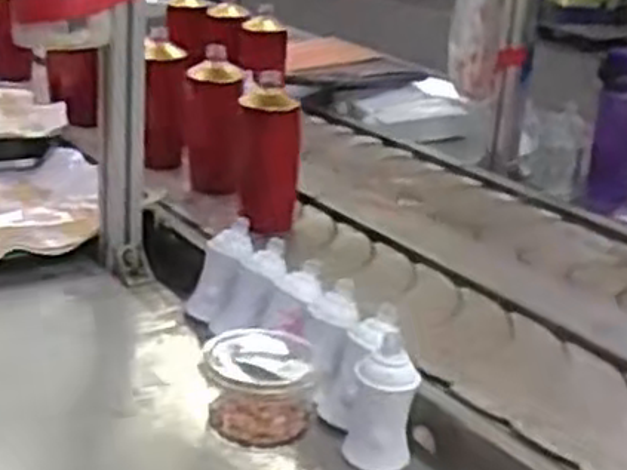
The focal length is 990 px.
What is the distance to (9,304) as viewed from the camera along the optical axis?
1103 mm

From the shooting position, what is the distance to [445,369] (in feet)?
3.274

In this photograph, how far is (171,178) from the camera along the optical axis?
1.515 metres

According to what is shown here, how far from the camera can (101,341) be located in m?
1.067

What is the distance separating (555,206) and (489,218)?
0.108m

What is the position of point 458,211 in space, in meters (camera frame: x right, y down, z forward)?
(0.205, -0.033, 1.412)

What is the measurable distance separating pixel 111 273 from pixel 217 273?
164 mm

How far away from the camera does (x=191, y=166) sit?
1465 millimetres

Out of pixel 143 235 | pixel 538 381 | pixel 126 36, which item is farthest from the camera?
pixel 143 235

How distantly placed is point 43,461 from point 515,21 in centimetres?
101.7

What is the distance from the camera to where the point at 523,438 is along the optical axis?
879mm

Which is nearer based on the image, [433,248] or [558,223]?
[433,248]

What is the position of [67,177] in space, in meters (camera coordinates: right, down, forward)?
(-0.372, -0.087, 1.490)

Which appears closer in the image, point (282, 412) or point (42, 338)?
point (282, 412)

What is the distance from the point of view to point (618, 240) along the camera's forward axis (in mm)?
1357

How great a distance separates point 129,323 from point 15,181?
455mm

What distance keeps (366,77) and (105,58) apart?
0.984m

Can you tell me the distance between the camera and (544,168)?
1.633 metres

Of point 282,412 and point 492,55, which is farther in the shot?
point 492,55

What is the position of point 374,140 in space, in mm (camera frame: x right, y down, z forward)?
(101, -159, 1667)

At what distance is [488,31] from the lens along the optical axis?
1.578 m

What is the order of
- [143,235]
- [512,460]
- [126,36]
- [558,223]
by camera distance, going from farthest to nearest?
[558,223], [143,235], [126,36], [512,460]

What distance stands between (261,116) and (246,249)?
0.794 feet
